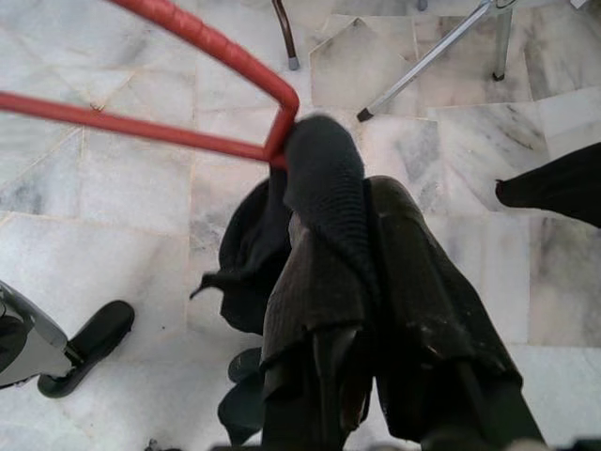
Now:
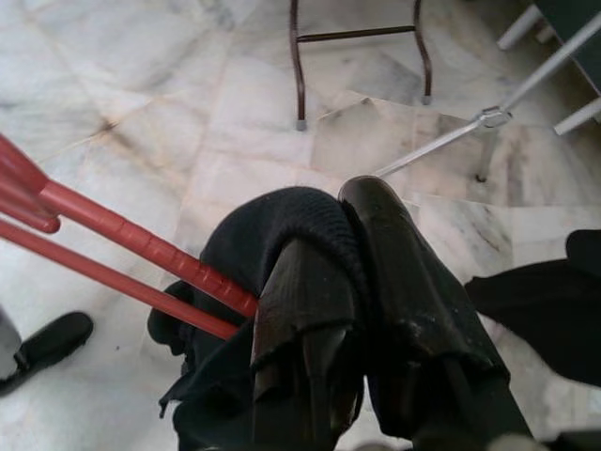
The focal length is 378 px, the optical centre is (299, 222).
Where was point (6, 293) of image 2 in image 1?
[42, 298]
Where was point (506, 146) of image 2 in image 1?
[520, 34]
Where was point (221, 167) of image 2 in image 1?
[221, 127]
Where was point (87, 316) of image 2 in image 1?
[126, 303]
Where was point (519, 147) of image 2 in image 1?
[535, 32]
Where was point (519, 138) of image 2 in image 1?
[533, 23]
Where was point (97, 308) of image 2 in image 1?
[133, 294]
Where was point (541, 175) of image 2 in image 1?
[564, 57]
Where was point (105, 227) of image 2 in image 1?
moved
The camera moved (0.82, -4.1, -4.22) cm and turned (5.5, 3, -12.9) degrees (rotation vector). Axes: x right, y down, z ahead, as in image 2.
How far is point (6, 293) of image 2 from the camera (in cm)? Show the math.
Same point in image 1: (42, 298)
Lens distortion: small
Without the rotation = (42, 298) rotated by (-5.5, -3, 12.9) degrees = (-8, 274)
Disparity in y = 274 - 293 = -19 px
Pixels from centre = 274 - 222 = 52 px
Depth = (focal length · move down - pixels from centre · move ahead) / disparity = (378 · (-4.1) - 52 · (-4.22)) / (-19) = (-1549.8 - (-219.44)) / (-19) = -1330.36 / (-19) = 70.0 cm
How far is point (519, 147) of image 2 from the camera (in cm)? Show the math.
Same point in image 1: (535, 32)
Lens distortion: small
Without the rotation = (535, 32) rotated by (-5.5, -3, 12.9) degrees = (531, 131)
Disparity in y = 131 - 147 = -16 px
Pixels from centre = 131 - 222 = -91 px
Depth = (focal length · move down - pixels from centre · move ahead) / disparity = (378 · (-4.1) - (-91) · (-4.22)) / (-16) = (-1549.8 - 384.02) / (-16) = -1933.82 / (-16) = 120.9 cm
